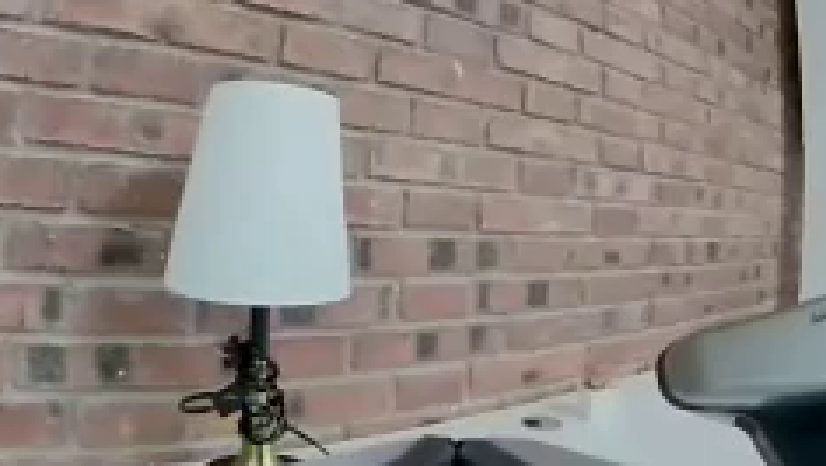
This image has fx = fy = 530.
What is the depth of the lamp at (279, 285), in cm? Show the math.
Actual size ~ 14.2 cm
Endpoints: (169, 285), (348, 285)
Size in the image = 348 - 169 = 179 px
Distance from the camera = focal length * actual size / size in the image = 530 * 14.2 / 179 = 42.0 cm
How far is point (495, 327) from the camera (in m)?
0.743
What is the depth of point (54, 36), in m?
0.423
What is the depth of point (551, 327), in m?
0.809
